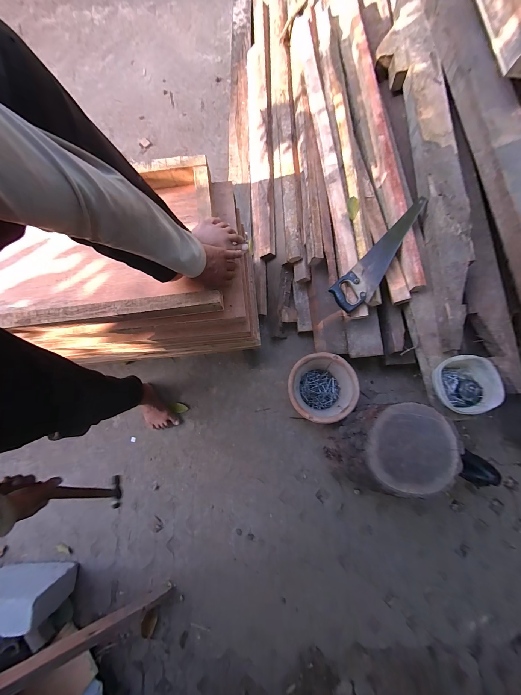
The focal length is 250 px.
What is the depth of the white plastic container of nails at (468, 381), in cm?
80.6
